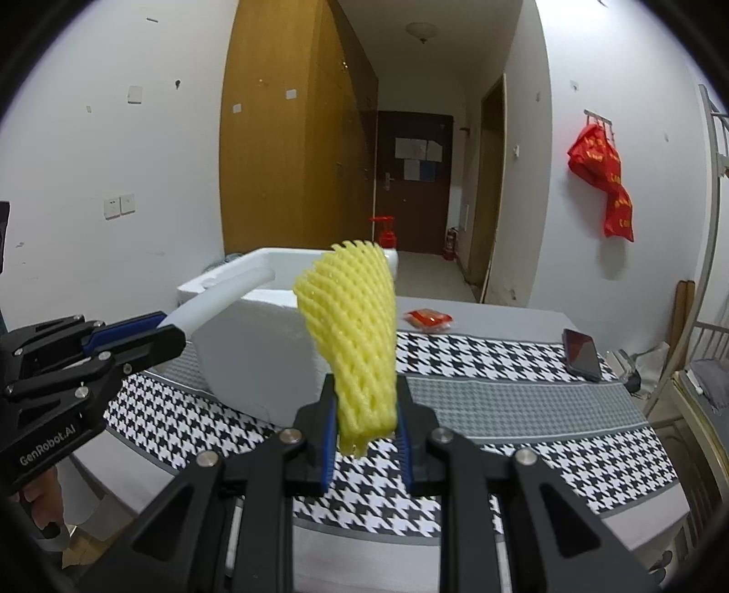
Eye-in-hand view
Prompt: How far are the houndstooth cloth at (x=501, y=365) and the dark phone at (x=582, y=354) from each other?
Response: 19.0 centimeters

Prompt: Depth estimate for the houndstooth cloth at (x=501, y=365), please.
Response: 40.9 centimeters

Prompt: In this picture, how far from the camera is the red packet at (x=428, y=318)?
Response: 50.5 centimeters

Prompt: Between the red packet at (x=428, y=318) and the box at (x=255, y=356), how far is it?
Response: 33.8 centimeters

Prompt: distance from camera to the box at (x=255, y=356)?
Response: 25.2 centimeters

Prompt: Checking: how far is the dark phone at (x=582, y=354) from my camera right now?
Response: 40.6 centimeters

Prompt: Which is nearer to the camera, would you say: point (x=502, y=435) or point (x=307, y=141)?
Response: point (x=502, y=435)

